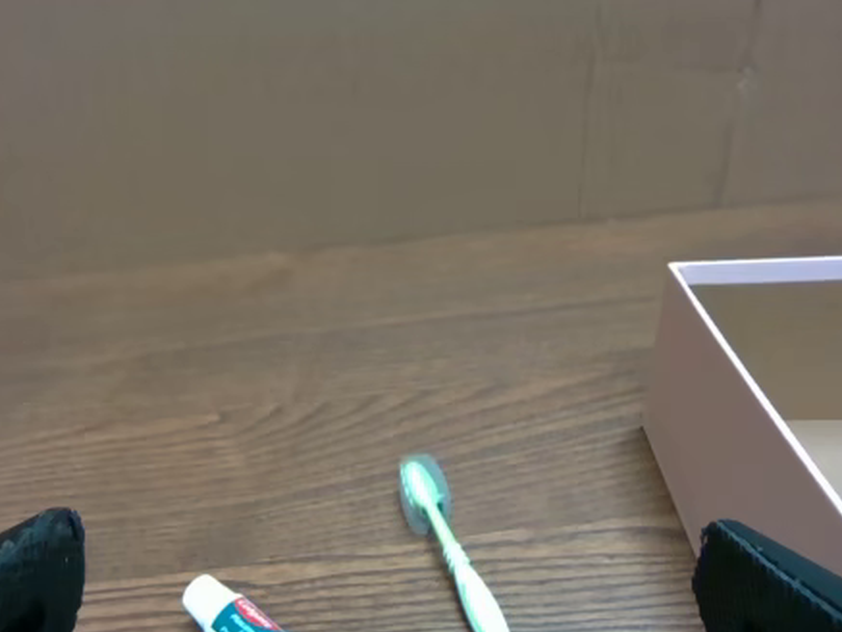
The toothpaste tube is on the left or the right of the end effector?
left
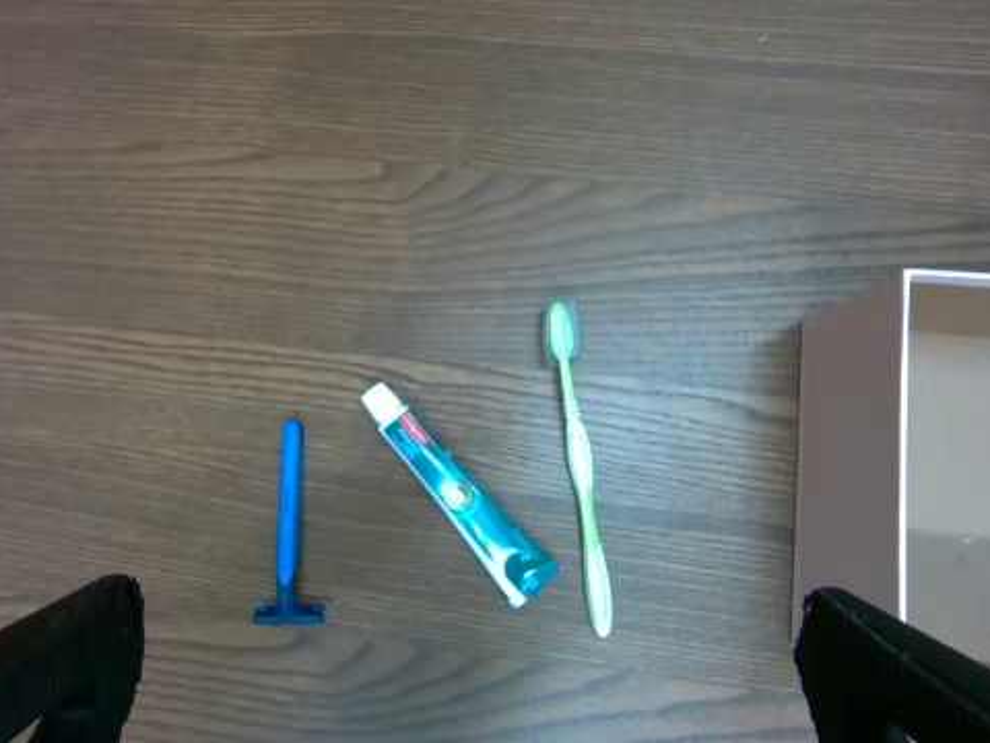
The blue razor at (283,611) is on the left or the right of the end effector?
left
